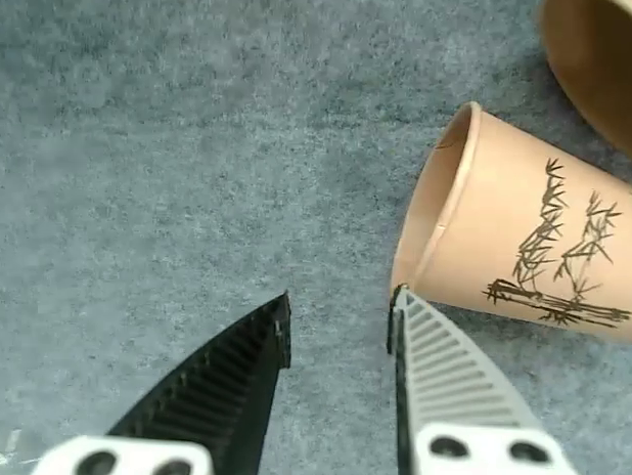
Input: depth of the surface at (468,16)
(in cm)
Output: 18.6 cm from the camera.
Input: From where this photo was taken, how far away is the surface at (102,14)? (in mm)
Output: Maybe 217 mm.
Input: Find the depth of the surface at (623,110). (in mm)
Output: Its depth is about 178 mm.
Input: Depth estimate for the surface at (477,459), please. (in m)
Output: Around 0.072 m.
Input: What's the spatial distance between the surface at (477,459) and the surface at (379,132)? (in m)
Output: Straight line: 0.154 m.
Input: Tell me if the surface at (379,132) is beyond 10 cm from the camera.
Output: yep
